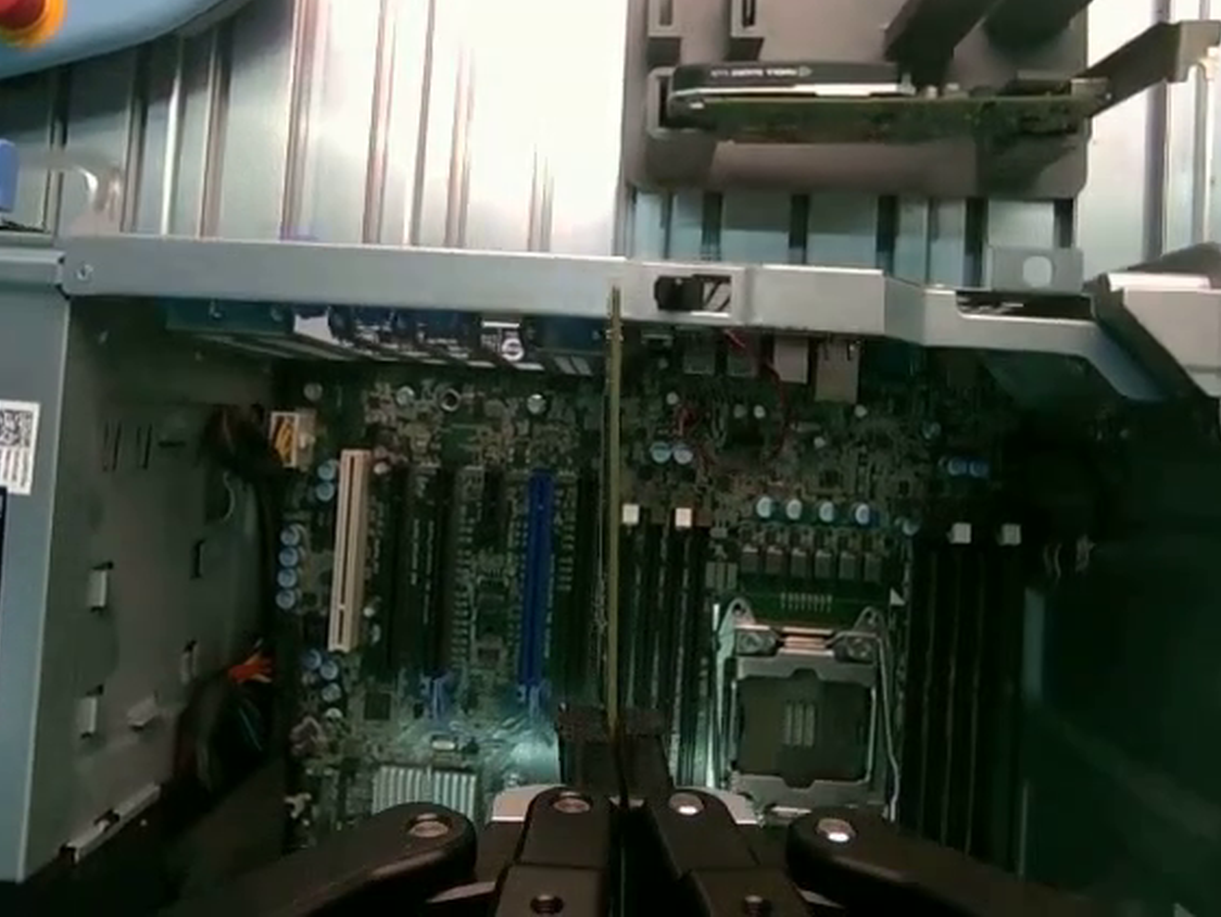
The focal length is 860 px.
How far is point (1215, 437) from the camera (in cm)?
22.3
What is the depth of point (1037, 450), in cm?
35.5
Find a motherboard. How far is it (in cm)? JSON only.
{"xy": [448, 574], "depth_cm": 37.4}
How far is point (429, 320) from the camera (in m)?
0.26
